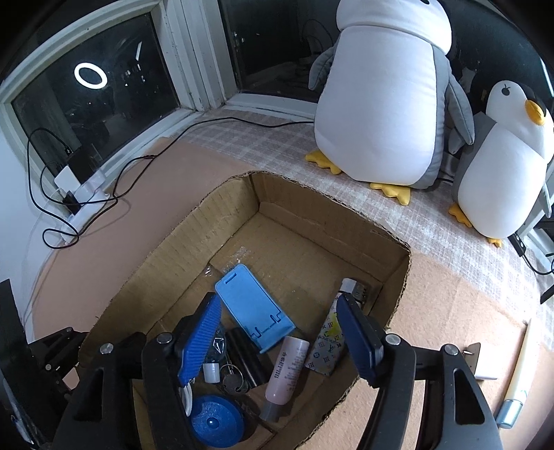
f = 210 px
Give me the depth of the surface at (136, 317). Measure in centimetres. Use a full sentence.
Seen from the camera, the surface at (136, 317) lies at a depth of 15.8 centimetres.
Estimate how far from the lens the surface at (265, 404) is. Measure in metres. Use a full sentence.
Seen from the camera, the surface at (265, 404) lies at a depth of 0.126 metres.
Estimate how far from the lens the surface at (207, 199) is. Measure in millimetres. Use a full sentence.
The surface at (207, 199) sits 180 millimetres from the camera.
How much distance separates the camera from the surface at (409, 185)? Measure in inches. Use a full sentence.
Along the camera's viewing axis, the surface at (409, 185) is 8.8 inches out.
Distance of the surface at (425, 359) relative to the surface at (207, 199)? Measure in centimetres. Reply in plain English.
Straight-line distance, the surface at (207, 199) to the surface at (425, 359): 19.0 centimetres.
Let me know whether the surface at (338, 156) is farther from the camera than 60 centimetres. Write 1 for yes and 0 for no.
0
